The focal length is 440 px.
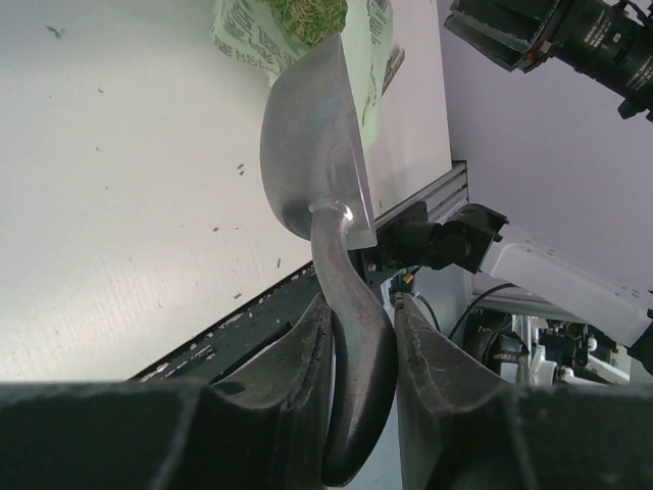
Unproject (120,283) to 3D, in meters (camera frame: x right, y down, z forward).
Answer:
(-0.145, 0.027, 0.327)

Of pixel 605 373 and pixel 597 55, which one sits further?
pixel 605 373

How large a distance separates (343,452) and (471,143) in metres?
0.82

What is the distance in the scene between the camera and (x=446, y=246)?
21.32 inches

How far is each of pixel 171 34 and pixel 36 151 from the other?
13.5 centimetres

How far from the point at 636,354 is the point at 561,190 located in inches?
15.43

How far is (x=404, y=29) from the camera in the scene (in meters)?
0.62

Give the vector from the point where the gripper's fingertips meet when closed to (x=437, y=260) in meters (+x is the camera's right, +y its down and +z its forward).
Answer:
(0.131, 0.002, 0.412)

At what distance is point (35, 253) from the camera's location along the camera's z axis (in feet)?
0.93

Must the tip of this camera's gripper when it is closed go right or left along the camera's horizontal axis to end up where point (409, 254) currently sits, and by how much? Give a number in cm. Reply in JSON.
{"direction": "right", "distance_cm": 10.1}

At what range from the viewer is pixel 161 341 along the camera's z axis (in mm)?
355

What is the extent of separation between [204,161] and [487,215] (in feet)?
1.16

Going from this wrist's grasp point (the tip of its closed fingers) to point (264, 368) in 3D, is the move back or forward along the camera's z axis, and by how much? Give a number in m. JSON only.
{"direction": "back", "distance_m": 0.065}

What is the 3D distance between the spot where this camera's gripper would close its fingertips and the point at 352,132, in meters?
0.06

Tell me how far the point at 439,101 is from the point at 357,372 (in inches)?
28.13

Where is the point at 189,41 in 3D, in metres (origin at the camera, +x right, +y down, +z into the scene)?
(-0.107, -0.161, 0.357)

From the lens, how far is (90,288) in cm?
31.1

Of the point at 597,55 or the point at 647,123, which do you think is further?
the point at 647,123

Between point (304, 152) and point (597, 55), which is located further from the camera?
point (597, 55)

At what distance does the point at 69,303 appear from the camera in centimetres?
30.1

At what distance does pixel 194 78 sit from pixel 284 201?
236 mm

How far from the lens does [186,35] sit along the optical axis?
355 millimetres

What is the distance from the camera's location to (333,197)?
0.17 metres

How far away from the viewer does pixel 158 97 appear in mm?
340

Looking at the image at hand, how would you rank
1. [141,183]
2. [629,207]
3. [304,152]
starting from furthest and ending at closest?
[629,207] → [141,183] → [304,152]

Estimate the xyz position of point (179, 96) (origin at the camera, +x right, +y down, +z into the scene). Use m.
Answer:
(-0.113, -0.115, 0.353)

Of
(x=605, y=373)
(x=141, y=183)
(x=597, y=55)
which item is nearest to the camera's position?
(x=141, y=183)
